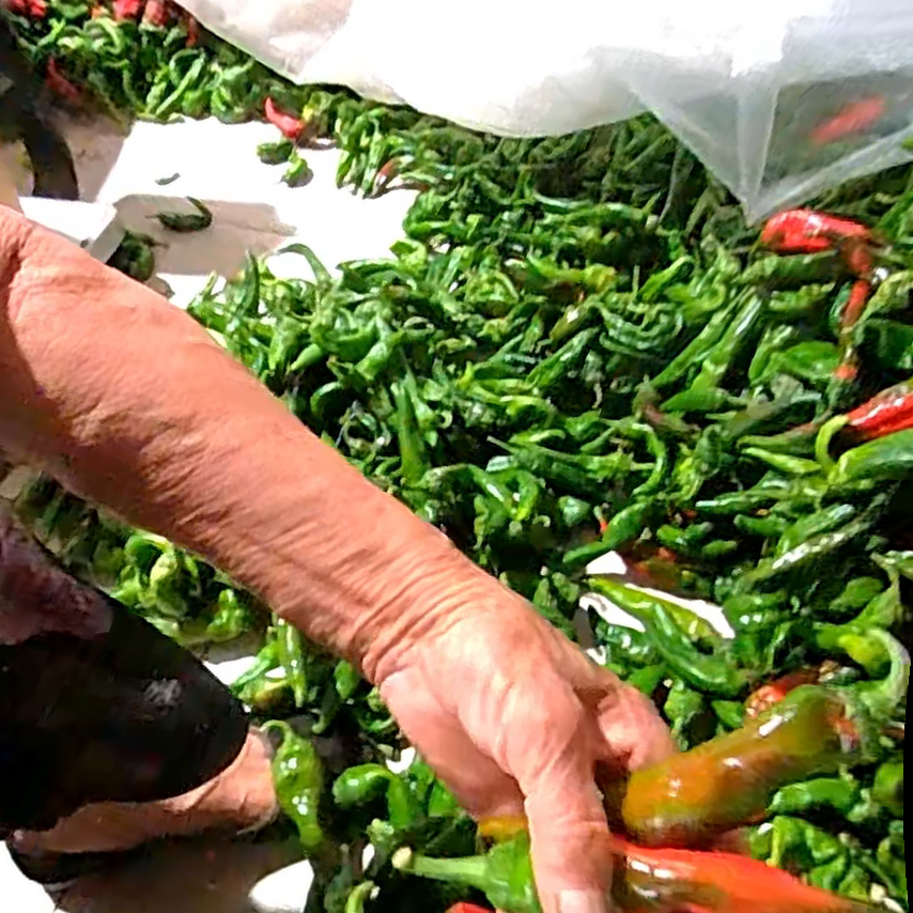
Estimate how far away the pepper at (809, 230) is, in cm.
59.6
